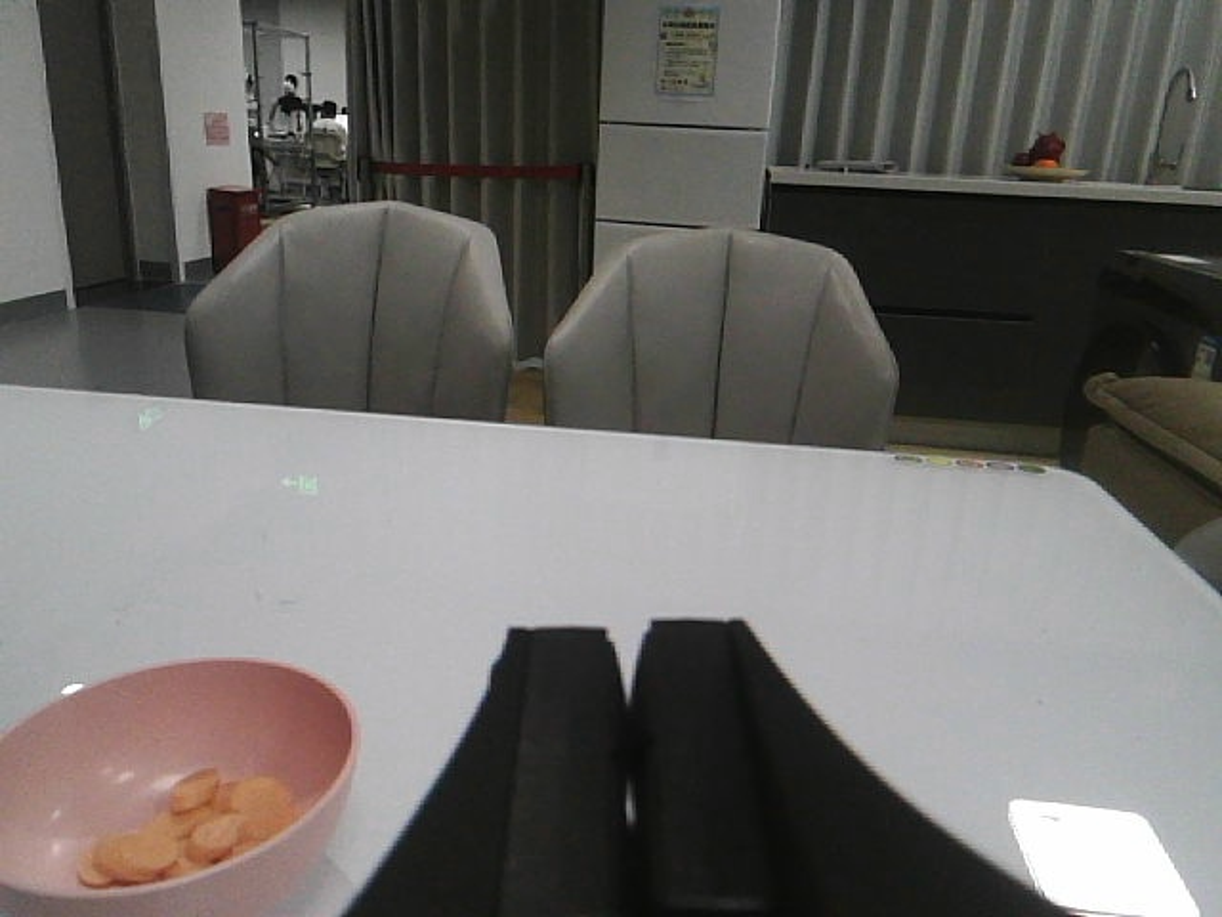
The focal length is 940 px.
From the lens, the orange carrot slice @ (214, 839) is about 36.7 centimeters away.
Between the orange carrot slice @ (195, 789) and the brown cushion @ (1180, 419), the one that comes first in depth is the orange carrot slice.
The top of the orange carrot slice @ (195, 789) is 2.0 centimeters above the table.
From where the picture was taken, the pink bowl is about 38.9 centimeters away.
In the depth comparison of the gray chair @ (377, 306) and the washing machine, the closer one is the gray chair.
